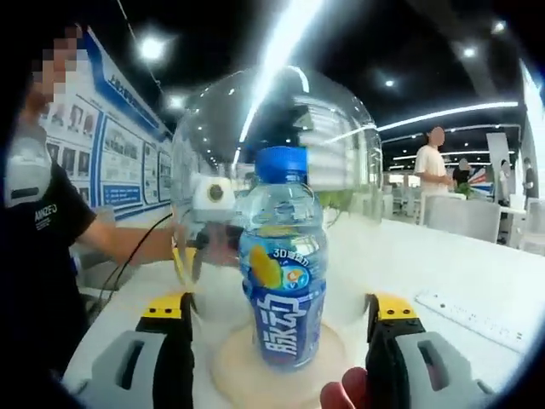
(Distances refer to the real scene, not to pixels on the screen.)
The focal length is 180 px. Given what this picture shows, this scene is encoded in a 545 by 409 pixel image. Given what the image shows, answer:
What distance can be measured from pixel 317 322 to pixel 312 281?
53 mm

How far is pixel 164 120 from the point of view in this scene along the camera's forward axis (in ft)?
10.041

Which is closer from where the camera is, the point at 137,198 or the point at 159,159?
the point at 137,198

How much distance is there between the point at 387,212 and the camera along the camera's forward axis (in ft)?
12.268

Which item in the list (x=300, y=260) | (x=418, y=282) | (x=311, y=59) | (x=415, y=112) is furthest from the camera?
(x=415, y=112)

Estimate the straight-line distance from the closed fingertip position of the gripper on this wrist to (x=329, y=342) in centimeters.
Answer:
12.1

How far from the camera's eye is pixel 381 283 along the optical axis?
311 millimetres

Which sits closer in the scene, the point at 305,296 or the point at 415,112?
the point at 305,296

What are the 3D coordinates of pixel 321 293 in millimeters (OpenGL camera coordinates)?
(32, -64, -125)

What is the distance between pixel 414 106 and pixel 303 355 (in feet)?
13.209

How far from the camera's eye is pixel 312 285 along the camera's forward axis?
114 millimetres

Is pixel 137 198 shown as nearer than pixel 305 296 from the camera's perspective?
No

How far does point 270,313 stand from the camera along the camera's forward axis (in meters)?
0.116

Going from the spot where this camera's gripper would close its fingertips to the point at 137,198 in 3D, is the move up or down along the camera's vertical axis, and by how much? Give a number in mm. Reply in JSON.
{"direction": "up", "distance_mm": 231}

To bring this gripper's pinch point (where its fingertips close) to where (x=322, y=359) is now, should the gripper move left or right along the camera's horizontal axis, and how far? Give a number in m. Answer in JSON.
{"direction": "right", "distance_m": 0.035}

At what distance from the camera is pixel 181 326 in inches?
2.39

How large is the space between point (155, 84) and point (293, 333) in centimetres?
358.8

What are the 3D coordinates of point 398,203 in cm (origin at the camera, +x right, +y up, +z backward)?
(333.6, 18.3, -426.2)

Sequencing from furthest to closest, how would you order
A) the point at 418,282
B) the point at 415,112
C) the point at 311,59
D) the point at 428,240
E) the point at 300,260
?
the point at 415,112 > the point at 311,59 > the point at 428,240 > the point at 418,282 > the point at 300,260

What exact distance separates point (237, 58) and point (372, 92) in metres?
2.313

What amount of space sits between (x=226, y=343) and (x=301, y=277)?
0.156m

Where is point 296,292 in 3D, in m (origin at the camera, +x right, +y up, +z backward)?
(0.011, -0.055, -0.110)

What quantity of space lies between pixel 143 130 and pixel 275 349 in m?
3.338

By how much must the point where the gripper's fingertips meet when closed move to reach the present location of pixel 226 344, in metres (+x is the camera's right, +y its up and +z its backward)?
(-0.077, -0.109, -0.039)

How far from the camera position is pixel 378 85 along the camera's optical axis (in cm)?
214.2

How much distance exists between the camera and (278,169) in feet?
0.395

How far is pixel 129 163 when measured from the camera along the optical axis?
5.856 feet
